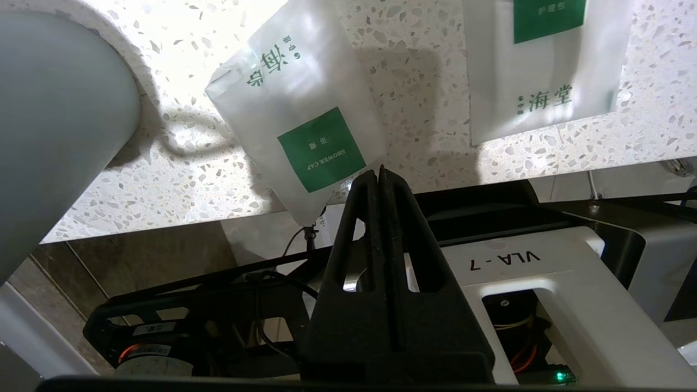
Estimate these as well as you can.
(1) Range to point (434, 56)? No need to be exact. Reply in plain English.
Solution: Point (434, 56) is at a depth of 6 inches.
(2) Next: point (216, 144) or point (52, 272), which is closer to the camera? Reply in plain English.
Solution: Point (216, 144) and point (52, 272) differ in depth, and the closer of them is point (216, 144).
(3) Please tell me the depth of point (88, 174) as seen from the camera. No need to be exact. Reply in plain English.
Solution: Point (88, 174) appears at a camera distance of 5 inches.
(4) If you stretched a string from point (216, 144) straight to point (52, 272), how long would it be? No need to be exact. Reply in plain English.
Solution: Straight-line distance, point (216, 144) to point (52, 272): 24 inches.
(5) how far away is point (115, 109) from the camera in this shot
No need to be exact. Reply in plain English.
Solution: The camera sees point (115, 109) at a depth of 5 inches.
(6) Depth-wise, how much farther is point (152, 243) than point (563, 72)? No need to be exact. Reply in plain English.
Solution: Subtracting the depth of point (563, 72) from that of point (152, 243) gives 28 inches.
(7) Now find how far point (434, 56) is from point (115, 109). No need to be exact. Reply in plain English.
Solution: A string stretched from point (115, 109) to point (434, 56) would measure 5 inches.
